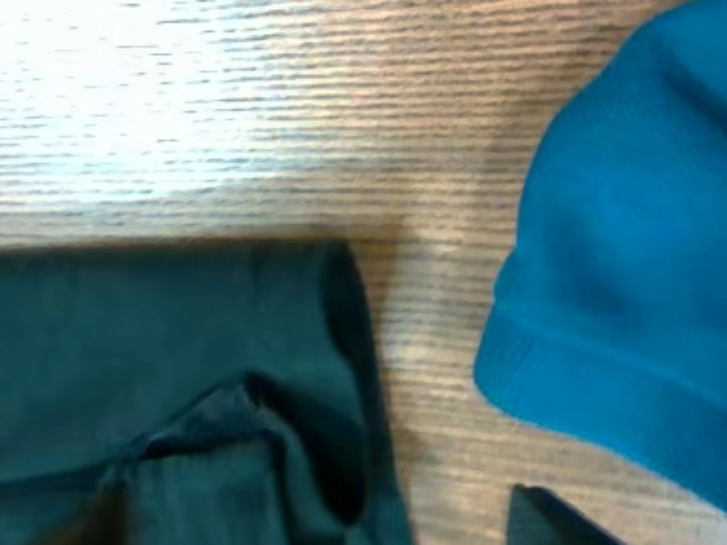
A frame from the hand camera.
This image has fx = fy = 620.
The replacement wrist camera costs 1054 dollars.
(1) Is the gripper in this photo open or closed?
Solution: It can't be told from this photo, because the gripper isn't clearly visible.
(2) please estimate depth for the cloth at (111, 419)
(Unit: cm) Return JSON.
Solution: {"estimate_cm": 16.3}
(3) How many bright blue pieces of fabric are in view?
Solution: Just one
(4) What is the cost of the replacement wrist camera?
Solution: The replacement wrist camera costs 1054 dollars.
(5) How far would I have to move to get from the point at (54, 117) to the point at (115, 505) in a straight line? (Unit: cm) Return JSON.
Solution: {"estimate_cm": 9.7}
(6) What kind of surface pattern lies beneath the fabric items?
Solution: Wood grain
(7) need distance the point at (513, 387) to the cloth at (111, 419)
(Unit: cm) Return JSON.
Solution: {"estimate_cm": 10.7}
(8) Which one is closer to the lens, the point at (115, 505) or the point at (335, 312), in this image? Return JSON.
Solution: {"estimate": "point at (115, 505)"}
